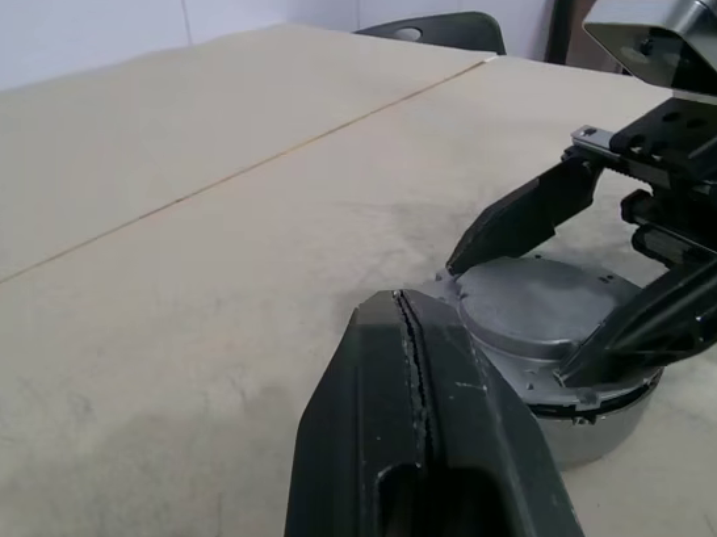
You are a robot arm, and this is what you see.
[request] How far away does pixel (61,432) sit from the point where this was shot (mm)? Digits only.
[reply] 199
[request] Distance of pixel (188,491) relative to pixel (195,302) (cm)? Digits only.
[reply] 11
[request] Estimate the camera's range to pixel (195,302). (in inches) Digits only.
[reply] 10
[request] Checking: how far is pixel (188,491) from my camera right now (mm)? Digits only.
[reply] 179
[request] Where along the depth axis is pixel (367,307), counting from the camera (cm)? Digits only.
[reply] 9
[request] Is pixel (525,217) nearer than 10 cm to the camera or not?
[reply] No.
